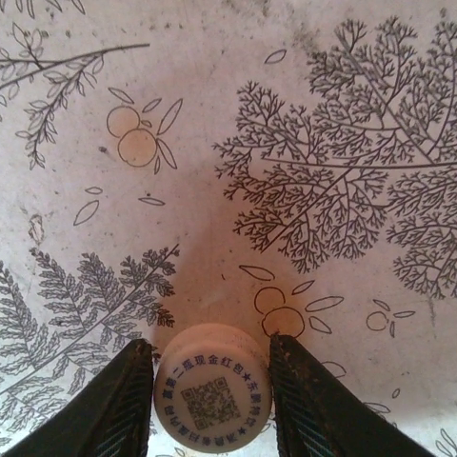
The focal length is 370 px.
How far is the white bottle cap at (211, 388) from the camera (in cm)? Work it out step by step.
Physical size ≈ 2.8 cm
Endpoints: (154, 388), (270, 388)
Size in pixels = 270 − 154 = 116 px
Distance from the camera = focal length × physical size / size in pixels = 370 × 2.8 / 116 = 8.9 cm
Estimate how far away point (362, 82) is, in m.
0.090
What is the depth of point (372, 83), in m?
0.089
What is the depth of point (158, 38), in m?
0.091
